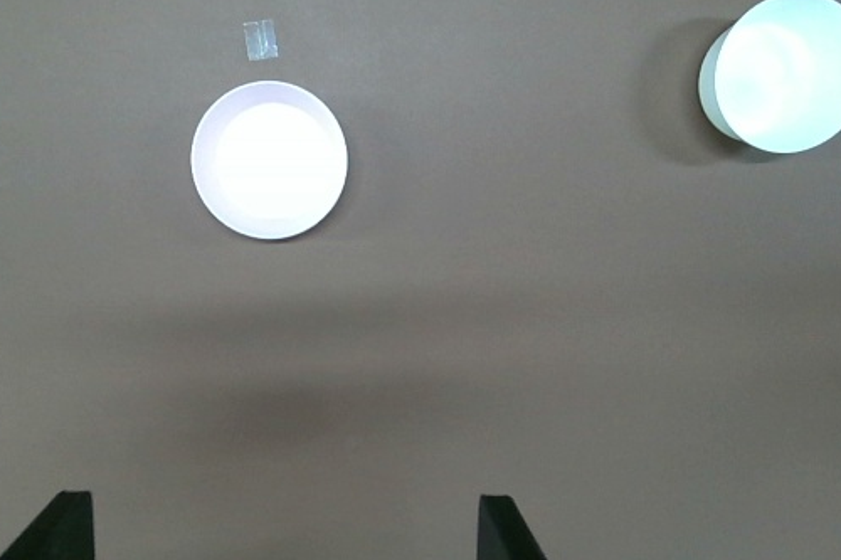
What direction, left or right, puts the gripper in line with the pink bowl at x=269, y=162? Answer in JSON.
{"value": "left"}
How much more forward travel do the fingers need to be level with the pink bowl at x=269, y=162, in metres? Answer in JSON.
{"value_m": 0.384}
